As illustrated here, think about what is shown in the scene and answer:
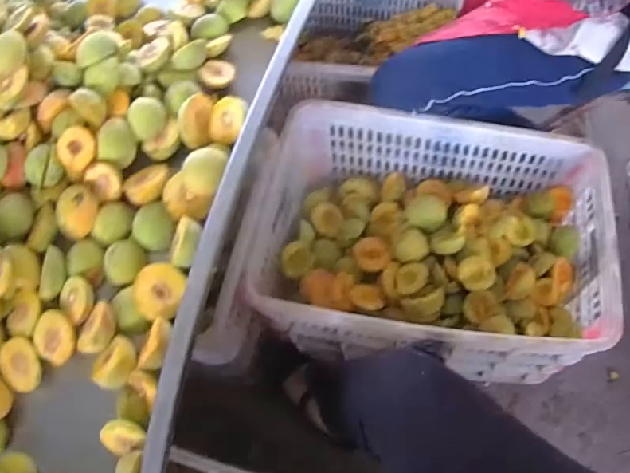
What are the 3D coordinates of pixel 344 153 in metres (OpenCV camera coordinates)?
(0.053, -0.152, 0.889)

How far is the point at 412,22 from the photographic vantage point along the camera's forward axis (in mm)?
1044

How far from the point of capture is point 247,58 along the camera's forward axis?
700mm

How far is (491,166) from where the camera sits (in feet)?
2.662

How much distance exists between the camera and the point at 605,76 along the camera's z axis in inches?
27.49

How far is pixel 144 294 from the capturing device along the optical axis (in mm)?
506

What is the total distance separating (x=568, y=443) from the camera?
77.5 cm

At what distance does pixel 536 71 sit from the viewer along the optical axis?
710 millimetres

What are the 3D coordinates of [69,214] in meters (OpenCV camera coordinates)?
(-0.309, -0.016, 0.557)

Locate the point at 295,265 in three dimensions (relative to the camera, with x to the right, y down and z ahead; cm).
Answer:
(-3.2, 4.7, 80.4)

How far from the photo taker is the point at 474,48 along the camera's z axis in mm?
752

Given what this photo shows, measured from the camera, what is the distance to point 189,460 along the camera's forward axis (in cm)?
55.7
